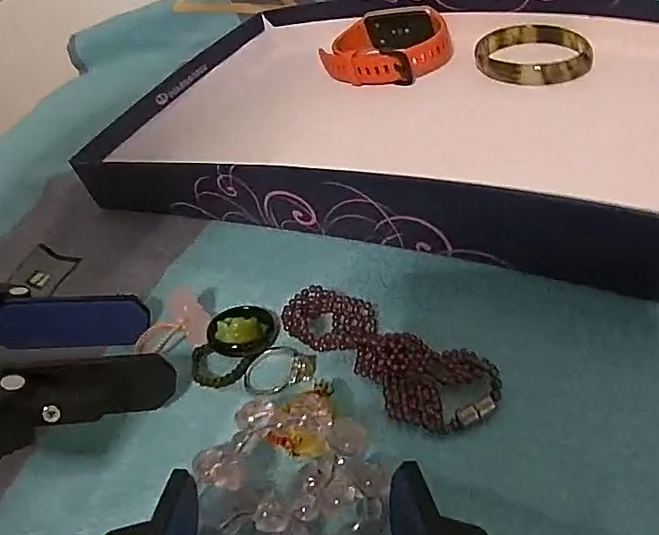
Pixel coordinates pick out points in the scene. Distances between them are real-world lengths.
The distance separating pixel [273, 0] and pixel [485, 470] is roughly 42 cm.
As for pixel [281, 525] and pixel [139, 403], the farther away is pixel [139, 403].
Pixel [273, 0] is at a depth of 43 cm.
Between pixel [389, 169] and pixel [248, 388], the nearer to the camera turns out to be pixel [248, 388].
Of pixel [485, 470] and pixel [207, 405], the lower depth value goes to pixel [485, 470].
